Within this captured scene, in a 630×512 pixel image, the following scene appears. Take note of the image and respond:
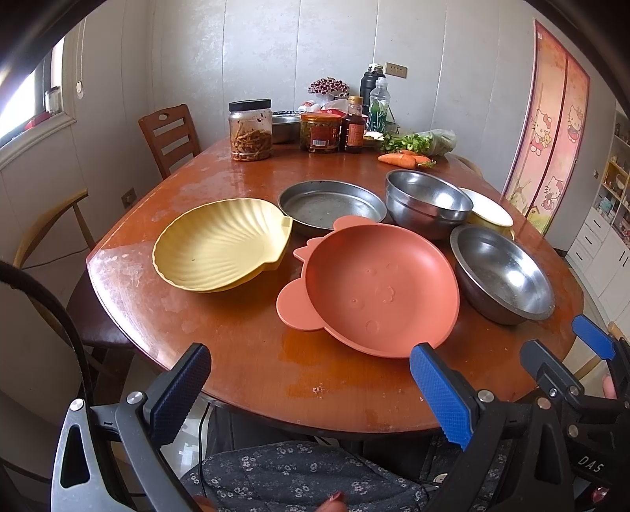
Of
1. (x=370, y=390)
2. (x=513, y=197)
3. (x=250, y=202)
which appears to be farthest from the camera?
(x=513, y=197)

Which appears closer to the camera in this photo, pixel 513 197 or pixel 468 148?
pixel 468 148

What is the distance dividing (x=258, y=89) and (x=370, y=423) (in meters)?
1.427

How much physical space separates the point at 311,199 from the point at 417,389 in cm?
28.0

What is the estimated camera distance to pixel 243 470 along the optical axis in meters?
0.200

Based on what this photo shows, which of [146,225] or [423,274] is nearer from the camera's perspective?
[423,274]

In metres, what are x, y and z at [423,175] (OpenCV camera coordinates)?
(0.161, -0.144, 0.303)

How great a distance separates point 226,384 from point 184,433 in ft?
2.744

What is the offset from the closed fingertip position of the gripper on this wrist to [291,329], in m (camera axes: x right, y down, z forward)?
(-0.017, 0.008, 0.056)

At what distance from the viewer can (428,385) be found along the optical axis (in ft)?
0.289

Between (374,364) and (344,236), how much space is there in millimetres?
129

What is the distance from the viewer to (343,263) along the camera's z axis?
23.1 centimetres

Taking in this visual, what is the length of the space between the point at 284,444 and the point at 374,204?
342 mm

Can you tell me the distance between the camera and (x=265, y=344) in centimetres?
17.5

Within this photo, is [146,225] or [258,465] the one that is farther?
[146,225]

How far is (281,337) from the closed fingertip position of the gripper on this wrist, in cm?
5.7

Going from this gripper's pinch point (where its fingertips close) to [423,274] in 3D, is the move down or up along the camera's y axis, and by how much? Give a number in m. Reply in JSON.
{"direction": "up", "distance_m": 0.035}

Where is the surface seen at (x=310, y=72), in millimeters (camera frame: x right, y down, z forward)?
(-11, -1055, 932)

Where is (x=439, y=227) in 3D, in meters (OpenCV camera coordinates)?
(0.144, -0.054, 0.245)

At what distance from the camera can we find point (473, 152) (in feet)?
3.865

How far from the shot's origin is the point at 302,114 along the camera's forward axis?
0.500 meters

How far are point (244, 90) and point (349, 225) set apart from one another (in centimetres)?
126.9

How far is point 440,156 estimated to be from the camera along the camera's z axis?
689 millimetres

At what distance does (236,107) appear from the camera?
15.69 inches

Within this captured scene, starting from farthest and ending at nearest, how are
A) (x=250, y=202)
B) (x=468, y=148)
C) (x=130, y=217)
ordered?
(x=468, y=148) → (x=130, y=217) → (x=250, y=202)

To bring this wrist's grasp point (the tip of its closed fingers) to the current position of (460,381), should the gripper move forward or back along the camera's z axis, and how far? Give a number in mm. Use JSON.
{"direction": "back", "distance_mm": 57}

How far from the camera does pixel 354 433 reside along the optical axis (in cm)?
13.0
